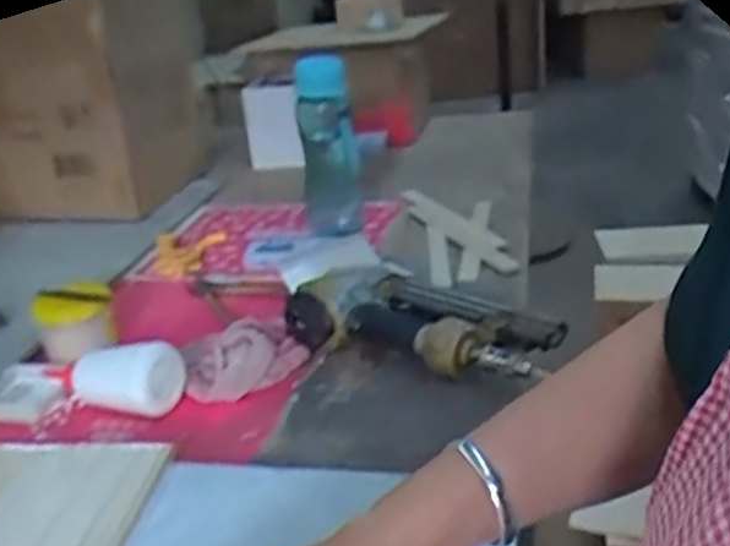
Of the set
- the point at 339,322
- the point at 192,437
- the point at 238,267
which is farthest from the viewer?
the point at 238,267

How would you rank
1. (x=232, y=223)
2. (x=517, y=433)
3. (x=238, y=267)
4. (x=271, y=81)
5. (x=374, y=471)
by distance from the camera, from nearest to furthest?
(x=517, y=433) < (x=374, y=471) < (x=238, y=267) < (x=232, y=223) < (x=271, y=81)

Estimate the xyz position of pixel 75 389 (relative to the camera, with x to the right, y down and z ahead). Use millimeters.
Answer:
(-278, 112, 776)

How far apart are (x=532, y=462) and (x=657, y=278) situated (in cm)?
63.1

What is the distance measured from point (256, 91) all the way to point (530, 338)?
904 mm

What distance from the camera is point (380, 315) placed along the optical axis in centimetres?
81.0

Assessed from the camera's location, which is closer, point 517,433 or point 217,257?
point 517,433

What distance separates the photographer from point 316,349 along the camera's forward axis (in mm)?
799

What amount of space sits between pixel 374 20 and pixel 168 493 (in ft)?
3.742

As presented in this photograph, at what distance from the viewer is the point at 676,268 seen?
98.8 centimetres

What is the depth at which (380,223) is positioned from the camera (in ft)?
3.781

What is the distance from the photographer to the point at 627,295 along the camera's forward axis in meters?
0.978

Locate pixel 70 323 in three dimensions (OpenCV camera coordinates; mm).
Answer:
(-306, 53, 839)

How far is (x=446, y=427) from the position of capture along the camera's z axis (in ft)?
2.167

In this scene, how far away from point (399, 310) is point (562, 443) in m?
0.411

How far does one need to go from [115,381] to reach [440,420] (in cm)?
28.9

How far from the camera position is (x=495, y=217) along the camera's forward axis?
112.4 centimetres

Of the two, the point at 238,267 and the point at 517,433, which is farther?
the point at 238,267

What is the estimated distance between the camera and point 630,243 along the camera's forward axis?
107.2 centimetres

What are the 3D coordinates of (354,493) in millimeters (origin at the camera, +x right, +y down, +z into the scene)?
(-8, 165, 605)

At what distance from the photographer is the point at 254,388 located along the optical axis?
2.488ft

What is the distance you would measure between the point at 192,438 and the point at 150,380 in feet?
0.209
